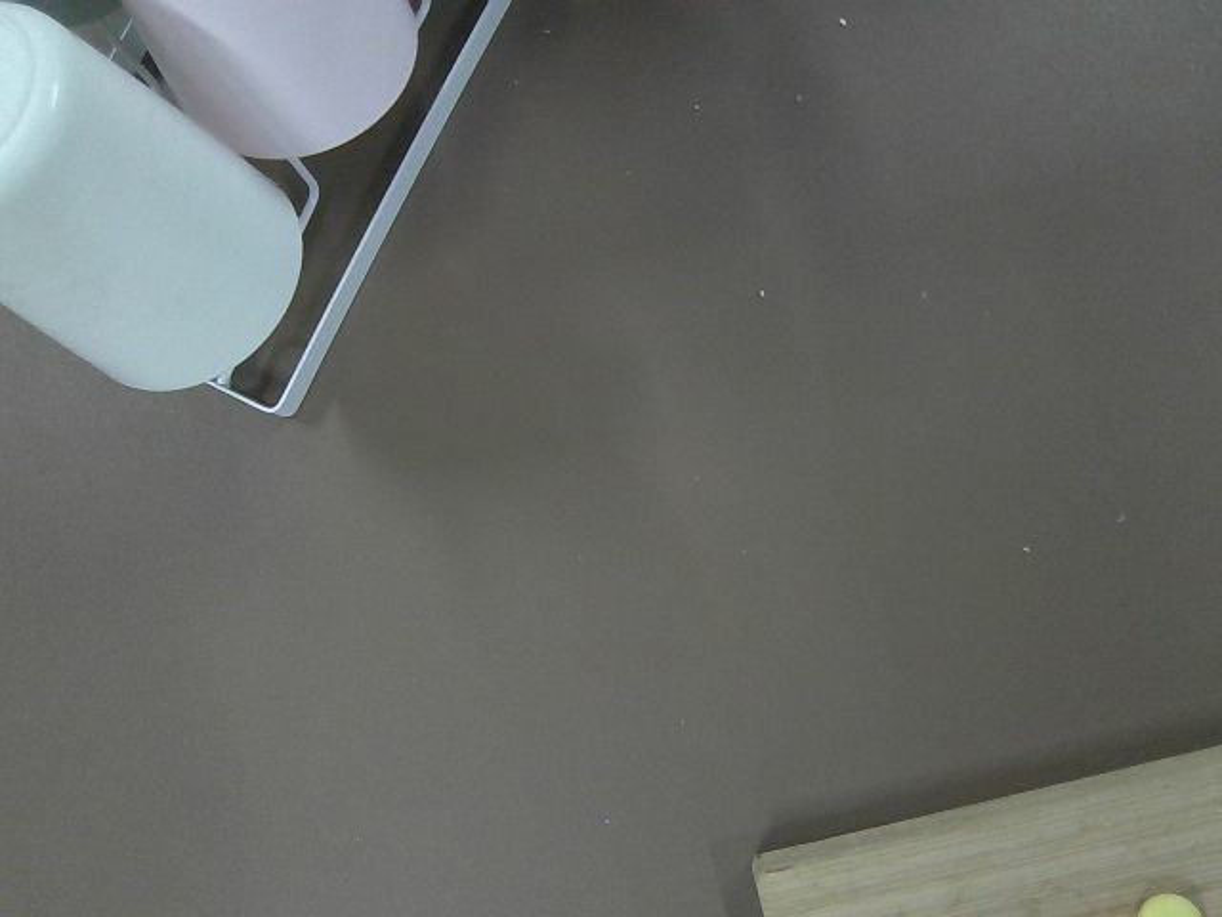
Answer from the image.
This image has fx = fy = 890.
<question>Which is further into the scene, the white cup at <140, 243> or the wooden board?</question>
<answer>the wooden board</answer>
